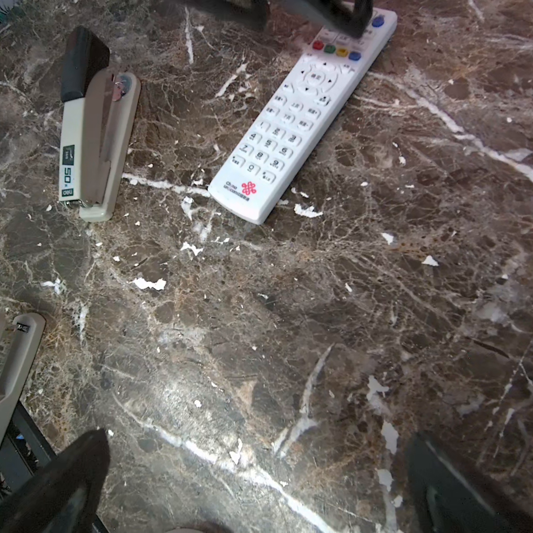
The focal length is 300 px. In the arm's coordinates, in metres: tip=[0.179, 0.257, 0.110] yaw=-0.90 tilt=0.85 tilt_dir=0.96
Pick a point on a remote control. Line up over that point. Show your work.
Remote control: at (251, 182)
Where the gripper would land: (301, 417)
Gap right in the image ≈ -0.023 m
Gap up in the image ≈ 0.146 m
Image right, in the arm's axes = (cos(yaw), sin(yaw)) = (cos(-0.90), sin(-0.90)) = (0.622, -0.783)
Image up, in the arm's axes = (-sin(yaw), cos(yaw)) = (0.783, 0.622)
Move = gap right * image right + gap up * image up = -0.023 * (0.622, -0.783) + 0.146 * (0.783, 0.622) = (0.100, 0.109) m
New position = tip + move = (0.179, 0.257) + (0.100, 0.109) = (0.279, 0.366) m
Length of the move = sqrt(0.100^2 + 0.109^2) = 0.148 m
Already lined up (within 0.02 m)? 0.148 >= 0.02, so no
